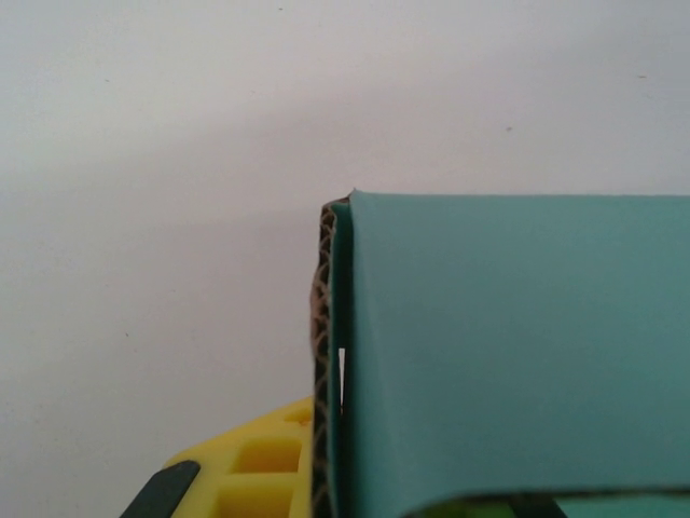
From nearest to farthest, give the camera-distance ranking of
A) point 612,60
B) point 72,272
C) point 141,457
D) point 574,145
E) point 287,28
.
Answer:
point 141,457, point 72,272, point 574,145, point 287,28, point 612,60

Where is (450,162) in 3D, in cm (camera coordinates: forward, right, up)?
(20.8, 5.4, 4.7)

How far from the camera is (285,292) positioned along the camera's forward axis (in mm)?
157

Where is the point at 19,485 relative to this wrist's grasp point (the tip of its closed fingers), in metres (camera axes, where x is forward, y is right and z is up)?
(0.021, -0.089, -0.027)

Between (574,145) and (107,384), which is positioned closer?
(107,384)

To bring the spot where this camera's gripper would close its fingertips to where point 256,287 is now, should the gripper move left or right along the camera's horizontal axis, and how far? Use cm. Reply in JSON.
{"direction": "left", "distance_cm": 3.3}

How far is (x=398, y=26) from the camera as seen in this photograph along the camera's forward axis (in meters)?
0.273

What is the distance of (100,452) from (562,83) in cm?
30.1

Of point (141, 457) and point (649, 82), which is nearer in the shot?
point (141, 457)

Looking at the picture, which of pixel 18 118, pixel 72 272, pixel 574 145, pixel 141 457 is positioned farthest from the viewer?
pixel 574 145

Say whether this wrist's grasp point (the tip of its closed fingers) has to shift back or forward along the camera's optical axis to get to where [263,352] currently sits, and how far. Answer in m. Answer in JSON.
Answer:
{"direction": "forward", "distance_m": 0.050}

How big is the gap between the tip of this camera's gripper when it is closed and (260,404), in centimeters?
5.0

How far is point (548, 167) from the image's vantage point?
0.709 ft

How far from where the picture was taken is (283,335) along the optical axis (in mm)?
147

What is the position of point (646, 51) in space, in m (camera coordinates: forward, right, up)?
(0.302, 0.220, 0.149)

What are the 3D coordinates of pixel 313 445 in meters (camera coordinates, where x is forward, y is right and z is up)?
(0.069, -0.005, -0.030)

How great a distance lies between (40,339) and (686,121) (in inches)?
13.85

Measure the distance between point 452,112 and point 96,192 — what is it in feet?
0.586

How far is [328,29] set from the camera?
0.850ft

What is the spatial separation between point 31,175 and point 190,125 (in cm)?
6.8

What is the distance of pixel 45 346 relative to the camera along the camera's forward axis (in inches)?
5.28

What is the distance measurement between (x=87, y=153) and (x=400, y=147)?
0.464 feet

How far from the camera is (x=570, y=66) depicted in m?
0.275

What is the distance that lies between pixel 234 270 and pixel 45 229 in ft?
0.237

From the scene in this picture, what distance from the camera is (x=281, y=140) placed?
200 mm

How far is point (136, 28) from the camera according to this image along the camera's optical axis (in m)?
0.233

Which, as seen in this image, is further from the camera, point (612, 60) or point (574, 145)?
point (612, 60)
